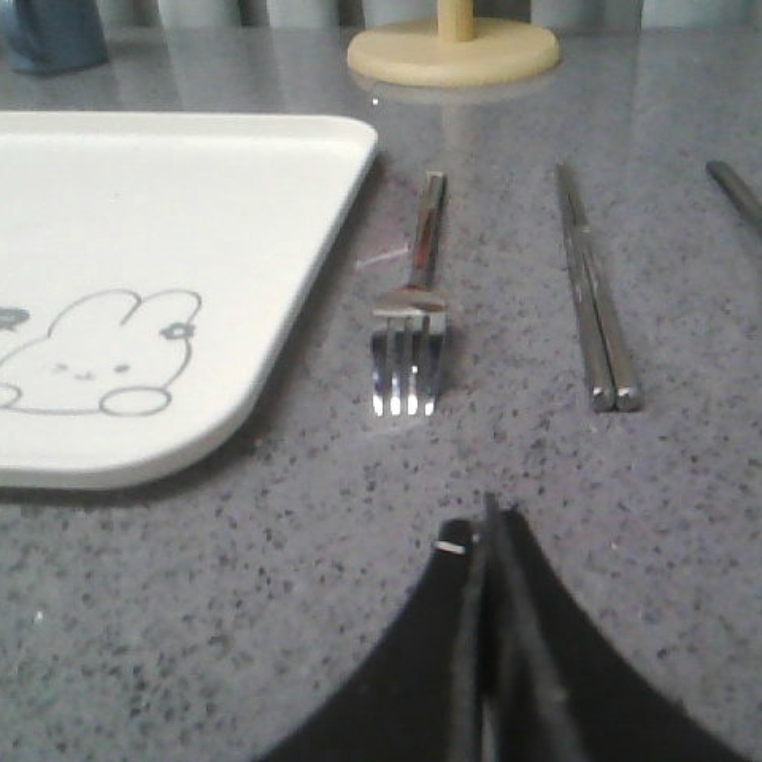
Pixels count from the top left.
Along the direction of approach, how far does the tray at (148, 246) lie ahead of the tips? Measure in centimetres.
21.3 centimetres
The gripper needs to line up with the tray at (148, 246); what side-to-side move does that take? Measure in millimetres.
135 millimetres to the left
